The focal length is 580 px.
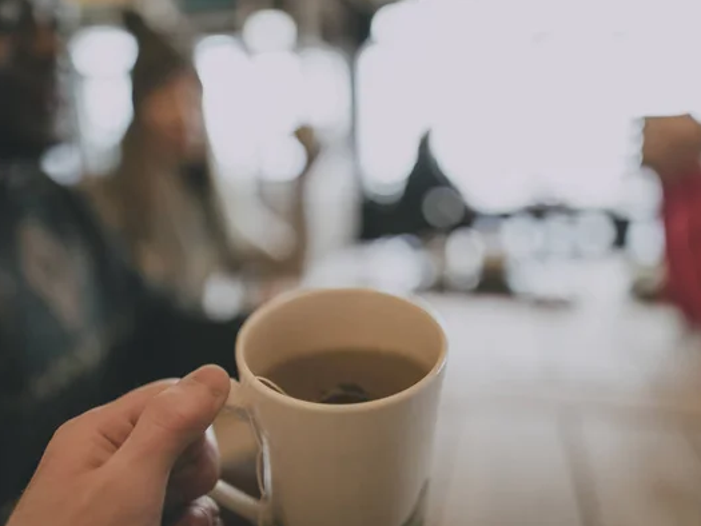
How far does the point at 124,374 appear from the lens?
805 millimetres

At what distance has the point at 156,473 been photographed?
25 cm

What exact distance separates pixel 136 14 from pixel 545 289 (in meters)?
1.12

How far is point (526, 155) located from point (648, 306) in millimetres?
881

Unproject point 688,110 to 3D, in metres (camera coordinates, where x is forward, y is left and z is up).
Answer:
(1.50, -0.87, 0.39)

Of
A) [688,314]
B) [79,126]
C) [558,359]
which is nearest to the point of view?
[558,359]

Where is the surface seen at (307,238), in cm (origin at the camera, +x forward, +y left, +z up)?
(206, 15, 9)

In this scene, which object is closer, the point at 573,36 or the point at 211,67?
the point at 573,36

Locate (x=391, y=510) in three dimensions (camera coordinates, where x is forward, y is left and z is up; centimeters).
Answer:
(28, -2, -12)

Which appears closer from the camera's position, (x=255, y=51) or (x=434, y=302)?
(x=434, y=302)

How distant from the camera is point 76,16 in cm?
217

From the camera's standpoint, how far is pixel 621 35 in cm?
152

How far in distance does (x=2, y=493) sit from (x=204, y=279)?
2.79 ft

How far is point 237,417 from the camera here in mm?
287

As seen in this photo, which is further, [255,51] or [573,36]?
[255,51]

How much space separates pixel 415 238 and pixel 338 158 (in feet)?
1.67

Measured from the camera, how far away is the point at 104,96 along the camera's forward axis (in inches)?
96.1

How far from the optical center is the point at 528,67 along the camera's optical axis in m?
1.61

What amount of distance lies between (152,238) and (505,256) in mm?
807

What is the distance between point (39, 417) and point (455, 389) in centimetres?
47

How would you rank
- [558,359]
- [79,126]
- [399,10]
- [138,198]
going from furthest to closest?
[79,126]
[399,10]
[138,198]
[558,359]

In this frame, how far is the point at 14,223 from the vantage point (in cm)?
74

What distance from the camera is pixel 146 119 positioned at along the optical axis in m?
1.33
